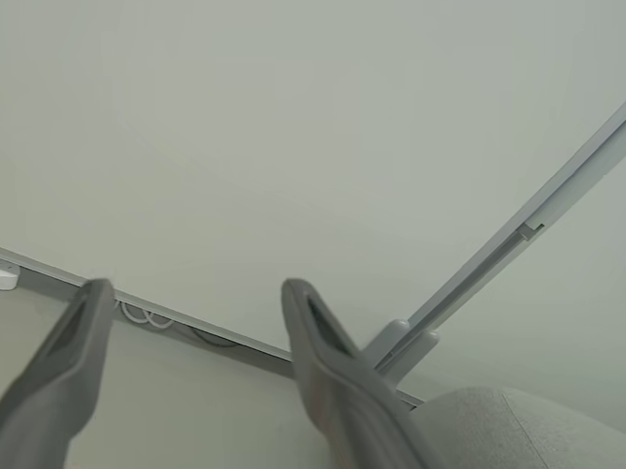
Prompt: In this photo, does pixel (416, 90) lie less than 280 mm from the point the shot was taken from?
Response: no

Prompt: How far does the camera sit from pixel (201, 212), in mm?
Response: 674 mm

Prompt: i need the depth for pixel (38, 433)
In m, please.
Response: 0.06 m

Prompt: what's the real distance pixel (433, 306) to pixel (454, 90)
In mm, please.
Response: 391 mm

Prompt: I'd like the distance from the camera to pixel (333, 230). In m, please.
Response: 0.75 m

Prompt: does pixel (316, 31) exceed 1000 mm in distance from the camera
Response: no

